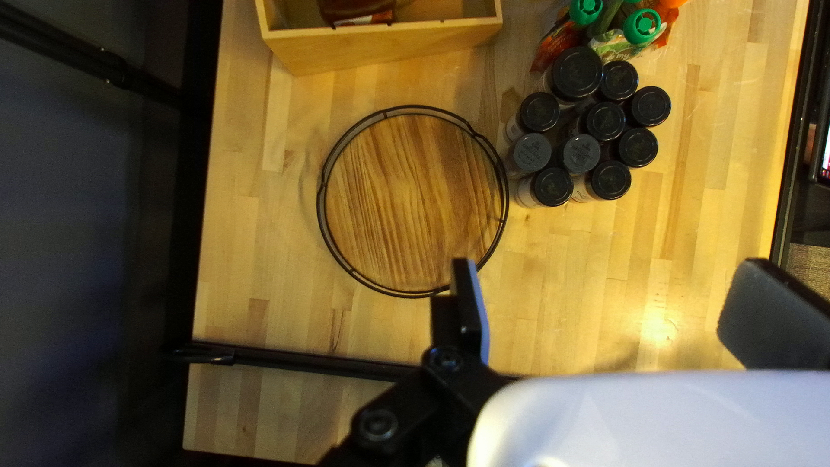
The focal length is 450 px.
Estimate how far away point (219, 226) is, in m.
0.618
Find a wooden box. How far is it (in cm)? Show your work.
Position in the image: (439, 26)
Edges: (263, 37), (491, 37)
Size in the image = 491 - 263 = 228 px
Actual size ≈ 27.7 cm
Distance from the camera = focal length × actual size / size in the image = 450 × 27.7 / 228 = 54.7 cm
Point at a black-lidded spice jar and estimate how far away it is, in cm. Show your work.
Position in the image: (546, 187)
Edges: (542, 170), (545, 206)
Size in the image = √((545 - 542)² + (206 - 170)²) = 36 px
Actual size ≈ 3.9 cm
Distance from the camera = focal length × actual size / size in the image = 450 × 3.9 / 36 = 48.8 cm
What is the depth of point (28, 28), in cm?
50.8
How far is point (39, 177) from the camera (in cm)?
53.2
